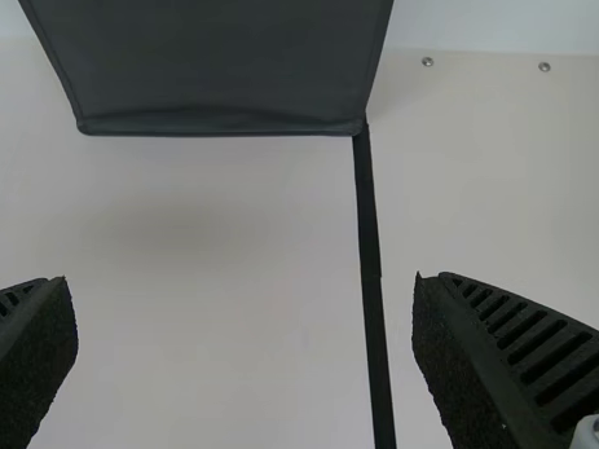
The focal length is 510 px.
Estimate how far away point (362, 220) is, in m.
0.497
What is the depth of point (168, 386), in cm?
42.2
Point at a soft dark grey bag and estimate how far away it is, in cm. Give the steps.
Pixel: (168, 40)
Endpoints: (40, 40), (382, 40)
Size in the image = 382 - 40 = 342 px
Physical size ≈ 28.9 cm
Depth = focal length × physical size / size in the image = 510 × 28.9 / 342 = 43.1 cm
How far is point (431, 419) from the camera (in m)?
0.420
